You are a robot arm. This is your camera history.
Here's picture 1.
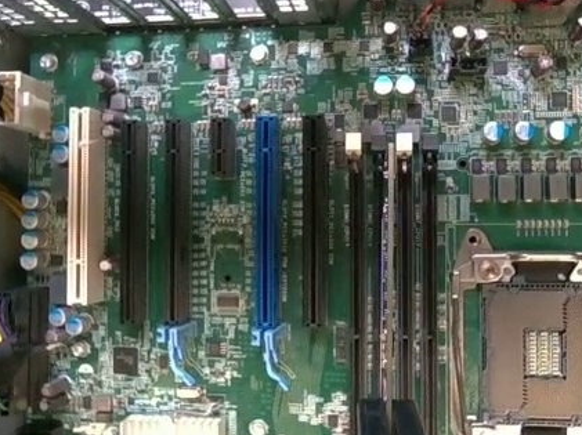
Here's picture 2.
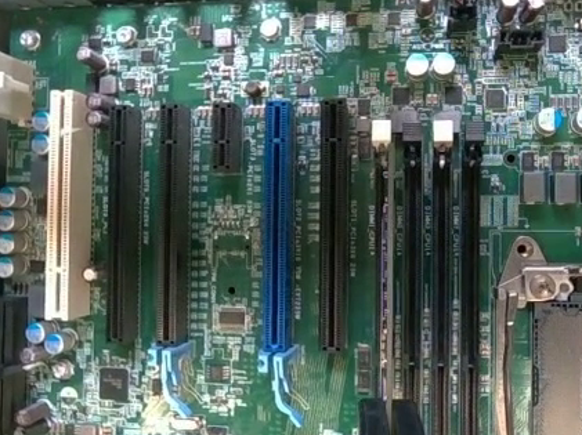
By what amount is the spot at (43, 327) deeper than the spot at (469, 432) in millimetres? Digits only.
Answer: 32
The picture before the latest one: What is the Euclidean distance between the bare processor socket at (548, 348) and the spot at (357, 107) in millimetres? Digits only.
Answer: 131
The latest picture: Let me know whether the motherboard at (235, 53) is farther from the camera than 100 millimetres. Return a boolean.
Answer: True
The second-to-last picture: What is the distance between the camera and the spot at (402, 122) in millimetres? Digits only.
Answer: 233
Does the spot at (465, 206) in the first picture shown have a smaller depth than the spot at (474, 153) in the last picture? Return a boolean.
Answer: False
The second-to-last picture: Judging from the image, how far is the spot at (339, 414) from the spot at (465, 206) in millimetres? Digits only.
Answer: 105
